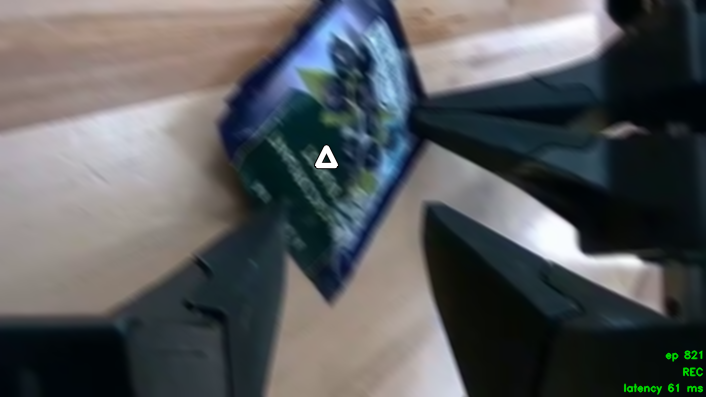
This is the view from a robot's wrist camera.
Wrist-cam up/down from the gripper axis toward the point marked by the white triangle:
Up.
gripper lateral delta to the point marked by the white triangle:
1 centimeter left.
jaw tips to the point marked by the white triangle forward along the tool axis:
2 centimeters.
